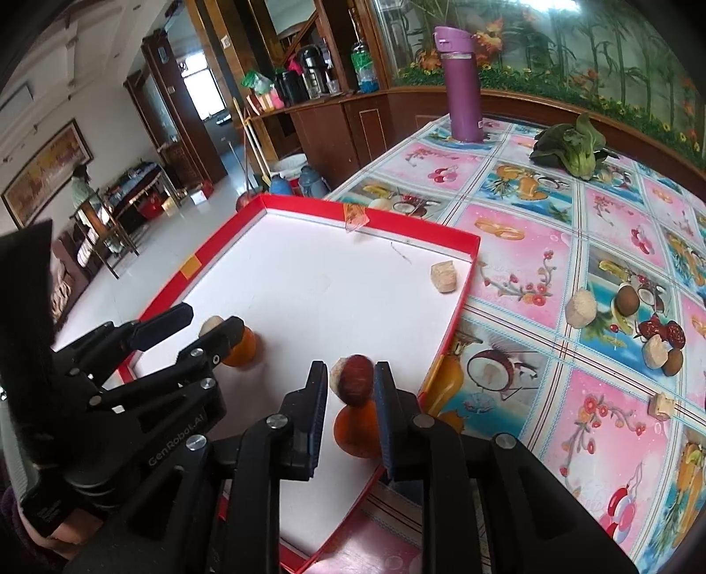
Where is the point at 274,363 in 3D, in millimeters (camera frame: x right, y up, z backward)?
(-55, -47, -191)

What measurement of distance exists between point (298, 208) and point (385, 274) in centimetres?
14.1

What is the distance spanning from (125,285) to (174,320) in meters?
2.819

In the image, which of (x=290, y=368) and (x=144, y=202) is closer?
(x=290, y=368)

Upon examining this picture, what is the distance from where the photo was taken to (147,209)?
2.954 m

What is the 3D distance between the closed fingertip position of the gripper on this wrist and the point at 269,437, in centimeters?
6.5

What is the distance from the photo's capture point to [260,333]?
0.212m

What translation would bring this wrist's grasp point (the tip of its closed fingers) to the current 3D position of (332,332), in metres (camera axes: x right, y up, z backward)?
(-0.014, 0.011, -0.071)

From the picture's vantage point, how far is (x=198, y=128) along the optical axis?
8.437ft

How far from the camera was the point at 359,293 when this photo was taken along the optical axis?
220mm

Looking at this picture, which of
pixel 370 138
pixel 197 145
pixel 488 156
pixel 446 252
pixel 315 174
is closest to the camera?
pixel 446 252

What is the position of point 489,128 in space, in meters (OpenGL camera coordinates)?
(0.291, 0.354, -0.431)

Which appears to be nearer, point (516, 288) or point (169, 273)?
point (516, 288)

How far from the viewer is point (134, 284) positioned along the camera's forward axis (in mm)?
1986

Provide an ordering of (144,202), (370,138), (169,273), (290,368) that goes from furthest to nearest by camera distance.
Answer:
(144,202)
(169,273)
(370,138)
(290,368)

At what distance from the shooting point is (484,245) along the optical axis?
23.1 cm

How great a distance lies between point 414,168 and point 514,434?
35.3 centimetres

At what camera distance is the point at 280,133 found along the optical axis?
1768mm

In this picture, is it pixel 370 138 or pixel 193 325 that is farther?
pixel 370 138

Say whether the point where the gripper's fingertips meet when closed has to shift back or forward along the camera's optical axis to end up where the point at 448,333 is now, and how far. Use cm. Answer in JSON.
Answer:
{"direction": "forward", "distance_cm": 3.4}

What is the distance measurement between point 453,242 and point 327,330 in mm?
128

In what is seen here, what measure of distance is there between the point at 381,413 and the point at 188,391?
0.078 m

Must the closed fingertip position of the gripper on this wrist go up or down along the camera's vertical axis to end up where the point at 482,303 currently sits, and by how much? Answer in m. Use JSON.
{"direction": "up", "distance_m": 0.032}

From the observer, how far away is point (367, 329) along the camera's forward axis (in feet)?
0.647

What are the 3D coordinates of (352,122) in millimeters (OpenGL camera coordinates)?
(16, 933, -1230)

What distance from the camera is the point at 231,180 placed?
2923 mm

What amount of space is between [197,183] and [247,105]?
226.5cm
